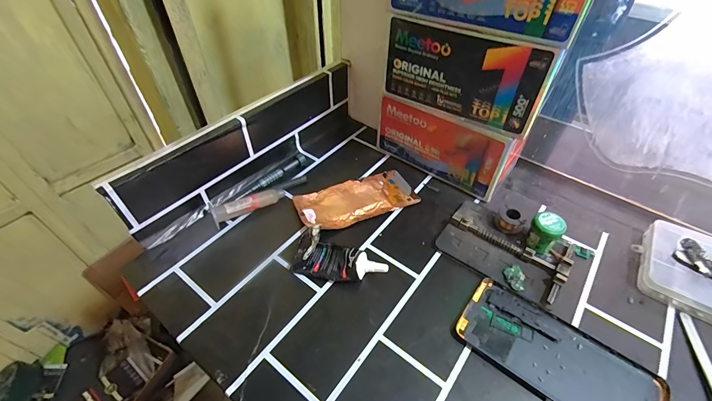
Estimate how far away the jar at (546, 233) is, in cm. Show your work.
Endpoints: (558, 215), (528, 247)
Actual size ≈ 4.7 cm
Size in the image = √((558 - 528)² + (247 - 215)²) = 44 px
Focal length ≈ 330 px
Depth = focal length · actual size / size in the image = 330 · 4.7 / 44 = 35.2 cm
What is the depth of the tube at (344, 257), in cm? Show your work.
Endpoints: (306, 229), (388, 271)
Actual size ≈ 9.6 cm
Size in the image = √((388 - 306)² + (271 - 229)²) = 92 px
Depth = focal length · actual size / size in the image = 330 · 9.6 / 92 = 34.4 cm
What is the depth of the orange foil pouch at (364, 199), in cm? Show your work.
Endpoints: (299, 217), (410, 186)
Actual size ≈ 14.6 cm
Size in the image = √((410 - 299)² + (217 - 186)²) = 115 px
Depth = focal length · actual size / size in the image = 330 · 14.6 / 115 = 41.9 cm
